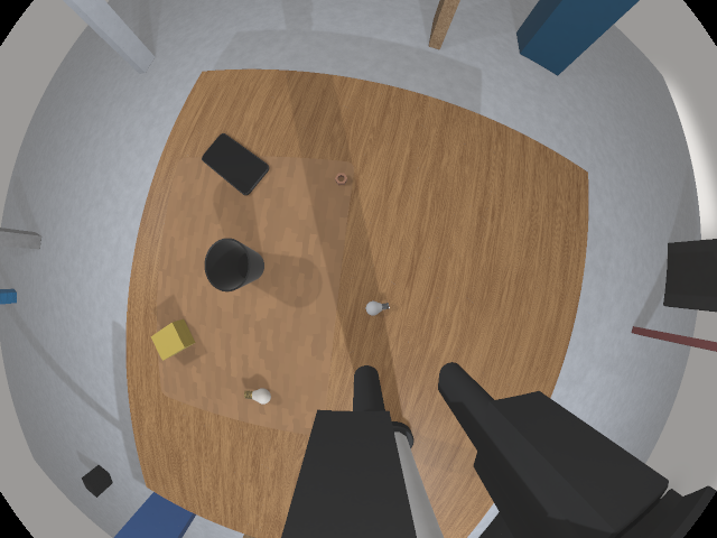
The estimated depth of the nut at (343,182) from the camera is 0.443 metres.
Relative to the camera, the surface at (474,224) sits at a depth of 0.460 metres.
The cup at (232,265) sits 0.425 metres from the camera.
